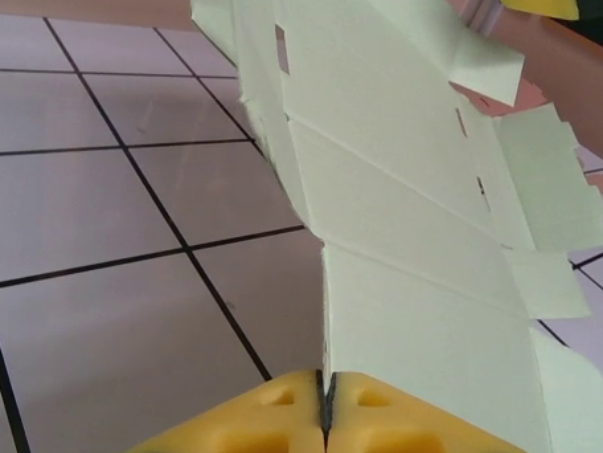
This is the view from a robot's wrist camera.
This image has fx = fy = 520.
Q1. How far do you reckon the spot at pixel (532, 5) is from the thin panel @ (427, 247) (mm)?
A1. around 159 mm

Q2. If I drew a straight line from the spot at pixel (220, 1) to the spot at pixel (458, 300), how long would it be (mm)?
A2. around 120 mm

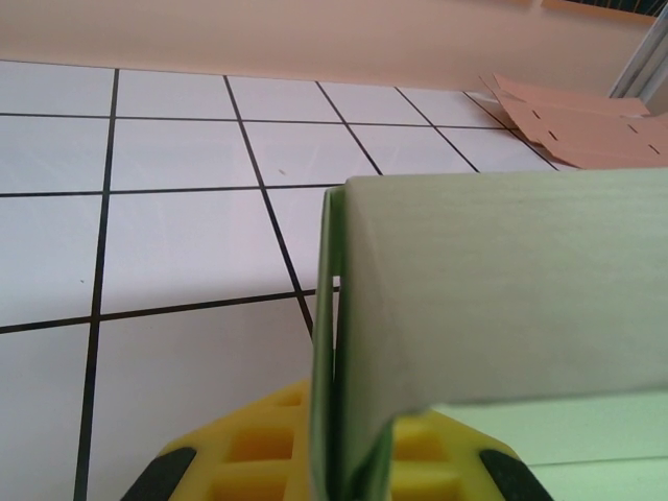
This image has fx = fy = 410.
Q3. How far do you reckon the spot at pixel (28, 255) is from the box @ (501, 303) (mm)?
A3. around 233 mm

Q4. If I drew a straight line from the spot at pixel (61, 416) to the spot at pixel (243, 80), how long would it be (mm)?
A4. around 355 mm

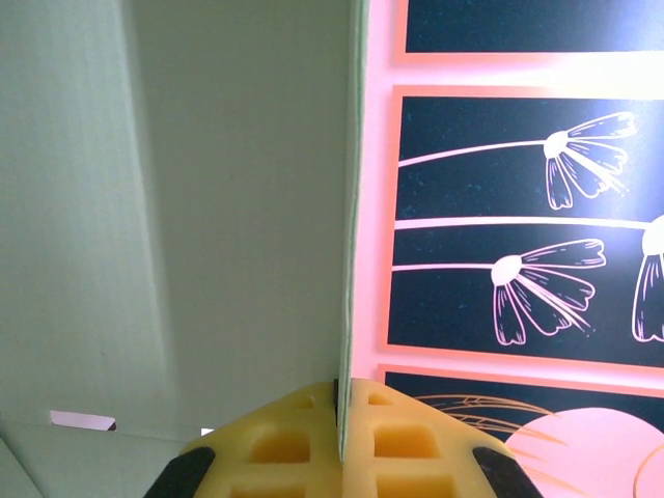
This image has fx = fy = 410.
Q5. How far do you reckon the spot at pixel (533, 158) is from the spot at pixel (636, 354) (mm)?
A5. around 280 mm

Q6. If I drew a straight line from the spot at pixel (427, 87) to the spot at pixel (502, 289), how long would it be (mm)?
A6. around 253 mm

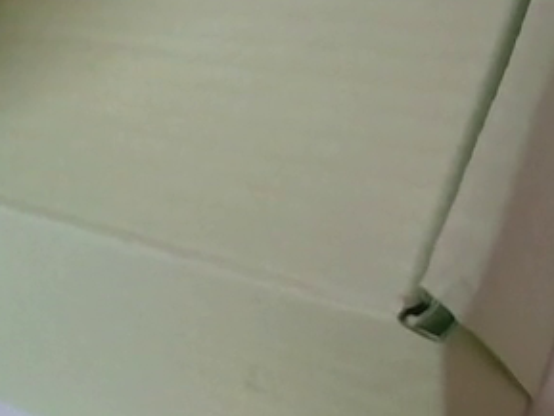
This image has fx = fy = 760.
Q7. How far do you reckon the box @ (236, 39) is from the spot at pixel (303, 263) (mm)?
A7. around 33 mm

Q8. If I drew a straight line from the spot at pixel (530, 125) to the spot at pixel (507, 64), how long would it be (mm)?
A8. around 7 mm

